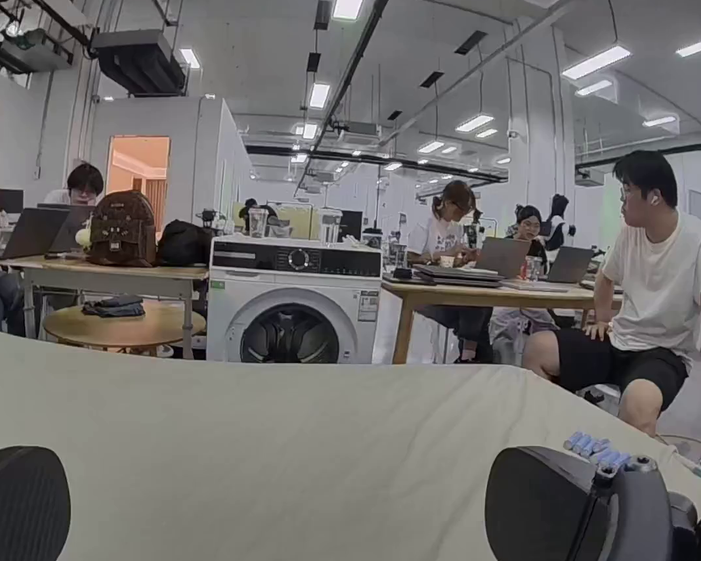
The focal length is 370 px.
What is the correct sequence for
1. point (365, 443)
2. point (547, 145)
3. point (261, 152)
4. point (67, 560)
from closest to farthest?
point (67, 560)
point (365, 443)
point (547, 145)
point (261, 152)

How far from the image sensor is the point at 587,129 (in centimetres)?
629.9

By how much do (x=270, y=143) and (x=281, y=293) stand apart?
22.639 feet

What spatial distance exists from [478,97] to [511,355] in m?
6.541

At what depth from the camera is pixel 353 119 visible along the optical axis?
25.531 ft

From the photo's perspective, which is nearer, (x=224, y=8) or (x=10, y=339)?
(x=10, y=339)

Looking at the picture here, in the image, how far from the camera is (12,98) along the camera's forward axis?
3480 millimetres

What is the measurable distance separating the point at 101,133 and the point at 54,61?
1526mm

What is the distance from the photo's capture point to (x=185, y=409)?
566 millimetres

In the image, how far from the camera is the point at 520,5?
491.1cm

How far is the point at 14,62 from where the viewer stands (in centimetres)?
331.7

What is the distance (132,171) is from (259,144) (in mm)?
2787

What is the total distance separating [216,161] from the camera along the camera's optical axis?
18.607 ft

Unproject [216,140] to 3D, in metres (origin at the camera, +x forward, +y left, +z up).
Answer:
(5.596, 2.158, 2.325)

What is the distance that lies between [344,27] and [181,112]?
11.267 feet

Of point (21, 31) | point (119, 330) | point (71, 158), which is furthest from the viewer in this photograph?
point (71, 158)

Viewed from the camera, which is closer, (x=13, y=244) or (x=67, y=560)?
(x=67, y=560)

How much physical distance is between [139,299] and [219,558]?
69.24 inches

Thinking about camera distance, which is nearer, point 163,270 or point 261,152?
point 163,270

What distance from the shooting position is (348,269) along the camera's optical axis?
4.096ft

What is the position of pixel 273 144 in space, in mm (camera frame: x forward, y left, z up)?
(7302, 1537, 2826)

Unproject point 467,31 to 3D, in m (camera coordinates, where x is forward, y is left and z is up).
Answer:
(6.008, -2.465, 4.682)

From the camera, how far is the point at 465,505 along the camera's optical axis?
404 millimetres
